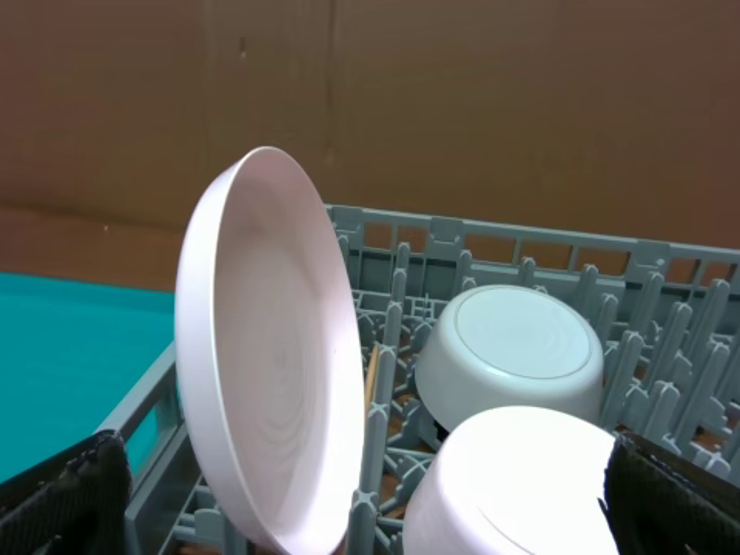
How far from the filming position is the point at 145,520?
0.740 feet

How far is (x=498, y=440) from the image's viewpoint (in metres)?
0.21

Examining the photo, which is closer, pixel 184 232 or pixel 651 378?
pixel 651 378

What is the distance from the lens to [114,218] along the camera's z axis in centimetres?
67.2

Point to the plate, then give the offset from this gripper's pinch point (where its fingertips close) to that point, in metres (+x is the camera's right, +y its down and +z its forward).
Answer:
[269, 355], offset (-0.051, 0.006, 0.165)

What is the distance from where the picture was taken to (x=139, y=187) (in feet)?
2.12

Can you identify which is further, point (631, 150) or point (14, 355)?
point (631, 150)

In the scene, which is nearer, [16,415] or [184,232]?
[16,415]

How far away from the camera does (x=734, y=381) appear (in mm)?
410

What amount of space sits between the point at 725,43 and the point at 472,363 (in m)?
0.46

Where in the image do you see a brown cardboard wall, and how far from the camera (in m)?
(495, 107), 0.539 m

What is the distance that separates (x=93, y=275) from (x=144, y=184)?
15.8 cm

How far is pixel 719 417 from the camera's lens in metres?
0.38

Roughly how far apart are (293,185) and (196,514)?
173mm

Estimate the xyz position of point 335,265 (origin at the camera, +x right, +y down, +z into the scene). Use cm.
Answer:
(-2.2, -0.7, 32.1)

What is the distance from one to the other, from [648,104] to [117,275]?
1.946 ft

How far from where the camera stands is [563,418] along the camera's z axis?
0.23m

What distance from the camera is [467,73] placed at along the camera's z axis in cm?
52.7

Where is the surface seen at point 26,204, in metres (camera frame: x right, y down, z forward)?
(-0.477, -0.102, 0.685)
